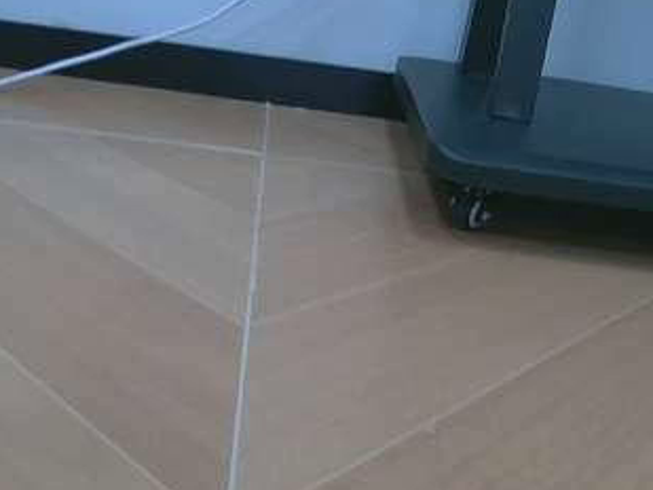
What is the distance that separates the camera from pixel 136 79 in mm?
1096

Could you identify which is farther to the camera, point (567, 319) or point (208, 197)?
point (208, 197)

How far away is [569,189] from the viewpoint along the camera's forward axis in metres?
0.703

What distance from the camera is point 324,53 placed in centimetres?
110.5

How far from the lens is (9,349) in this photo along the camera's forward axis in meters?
0.477

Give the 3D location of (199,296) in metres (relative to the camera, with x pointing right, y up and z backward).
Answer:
(-0.089, -0.037, -0.581)

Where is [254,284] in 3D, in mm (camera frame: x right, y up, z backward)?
(-53, -30, -613)

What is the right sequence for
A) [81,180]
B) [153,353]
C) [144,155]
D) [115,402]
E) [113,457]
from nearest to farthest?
[113,457], [115,402], [153,353], [81,180], [144,155]

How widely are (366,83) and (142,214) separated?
49.8 centimetres

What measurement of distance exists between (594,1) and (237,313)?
0.752 metres

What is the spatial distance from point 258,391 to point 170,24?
724 millimetres

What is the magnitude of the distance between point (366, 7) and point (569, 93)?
279 mm

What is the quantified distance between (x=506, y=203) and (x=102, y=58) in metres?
0.556

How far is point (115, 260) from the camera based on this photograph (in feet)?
2.007

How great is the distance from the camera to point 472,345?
22.53 inches

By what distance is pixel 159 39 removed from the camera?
1.031m

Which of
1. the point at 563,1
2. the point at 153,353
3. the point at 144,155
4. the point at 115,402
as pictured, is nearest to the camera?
the point at 115,402

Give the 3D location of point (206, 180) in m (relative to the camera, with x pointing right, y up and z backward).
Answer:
(-0.116, 0.060, -0.807)

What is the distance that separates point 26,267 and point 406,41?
669mm

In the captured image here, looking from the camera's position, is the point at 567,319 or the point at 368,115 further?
the point at 368,115

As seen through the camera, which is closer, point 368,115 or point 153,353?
point 153,353

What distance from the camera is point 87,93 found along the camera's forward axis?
1026mm

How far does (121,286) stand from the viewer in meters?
0.577
